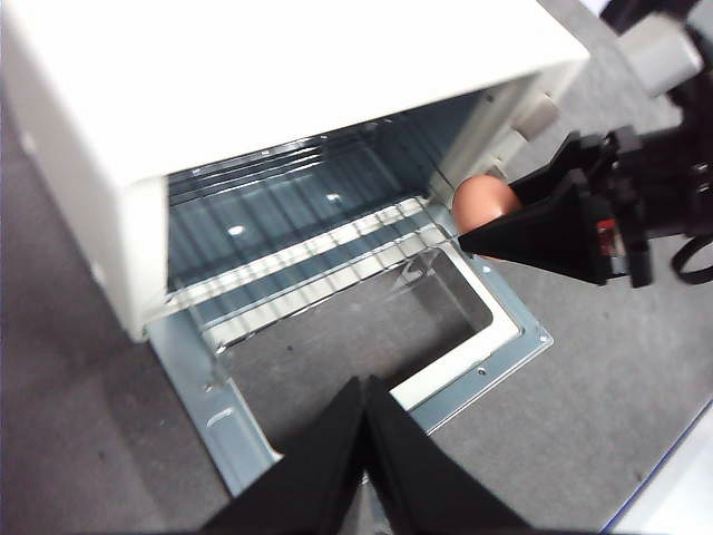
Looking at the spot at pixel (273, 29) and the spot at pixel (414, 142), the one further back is the spot at pixel (414, 142).
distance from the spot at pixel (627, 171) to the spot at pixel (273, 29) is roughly 20.9 cm
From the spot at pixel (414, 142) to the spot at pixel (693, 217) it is 26.3 cm.
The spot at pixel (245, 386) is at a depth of 38.3 cm.
